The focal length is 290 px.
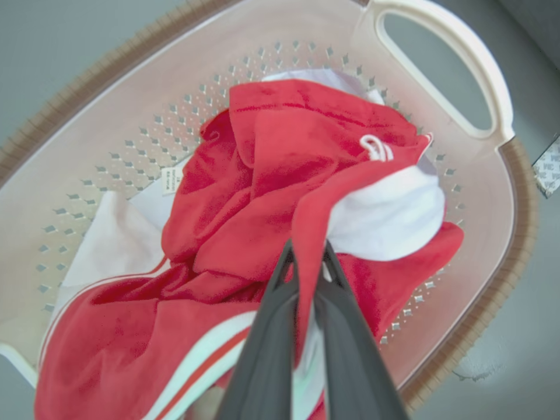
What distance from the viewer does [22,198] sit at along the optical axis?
0.181m

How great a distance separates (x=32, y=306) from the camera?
7.61 inches

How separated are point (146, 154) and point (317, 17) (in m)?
0.161

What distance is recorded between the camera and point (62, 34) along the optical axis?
12.87 inches

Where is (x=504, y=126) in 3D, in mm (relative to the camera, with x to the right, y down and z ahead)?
(111, -42, 132)

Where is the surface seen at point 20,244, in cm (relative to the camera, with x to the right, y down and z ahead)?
(-17.0, 2.2, 19.2)

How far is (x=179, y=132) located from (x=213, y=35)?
0.083 m

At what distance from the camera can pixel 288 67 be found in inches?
9.16

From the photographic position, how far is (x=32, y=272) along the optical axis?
0.202 m

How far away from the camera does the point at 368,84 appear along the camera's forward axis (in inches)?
7.76

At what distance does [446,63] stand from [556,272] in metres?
0.253

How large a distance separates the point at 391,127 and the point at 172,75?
0.503ft

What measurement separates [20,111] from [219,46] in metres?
0.256

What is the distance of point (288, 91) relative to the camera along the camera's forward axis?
0.654 ft

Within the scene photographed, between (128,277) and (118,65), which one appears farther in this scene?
(128,277)

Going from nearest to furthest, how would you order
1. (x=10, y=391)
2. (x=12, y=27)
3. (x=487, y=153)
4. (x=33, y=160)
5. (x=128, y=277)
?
(x=487, y=153) → (x=33, y=160) → (x=128, y=277) → (x=10, y=391) → (x=12, y=27)

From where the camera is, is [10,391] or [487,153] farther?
[10,391]

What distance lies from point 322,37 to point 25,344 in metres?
0.272

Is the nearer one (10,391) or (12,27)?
(10,391)

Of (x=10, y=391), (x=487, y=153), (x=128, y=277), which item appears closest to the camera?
(x=487, y=153)

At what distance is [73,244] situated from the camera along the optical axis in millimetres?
233

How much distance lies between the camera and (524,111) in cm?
29.2

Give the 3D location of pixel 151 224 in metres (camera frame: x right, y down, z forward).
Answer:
(-0.106, 0.013, 0.245)
